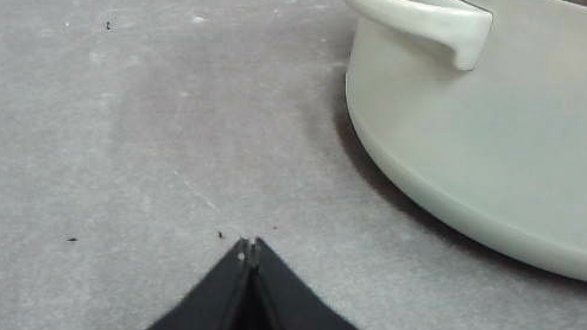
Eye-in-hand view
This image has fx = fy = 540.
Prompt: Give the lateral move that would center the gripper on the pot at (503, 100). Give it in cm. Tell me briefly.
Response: Best guess: 9.8cm to the right.

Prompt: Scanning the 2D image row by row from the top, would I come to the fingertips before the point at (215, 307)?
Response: Yes.

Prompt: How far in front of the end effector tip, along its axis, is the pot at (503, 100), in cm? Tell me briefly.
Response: Still 8.9cm.

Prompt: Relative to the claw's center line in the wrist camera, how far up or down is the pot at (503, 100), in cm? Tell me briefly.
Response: It's 1.5cm up.

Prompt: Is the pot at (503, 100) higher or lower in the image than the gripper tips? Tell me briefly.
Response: In the image, the pot at (503, 100) appears higher than the gripper tips.

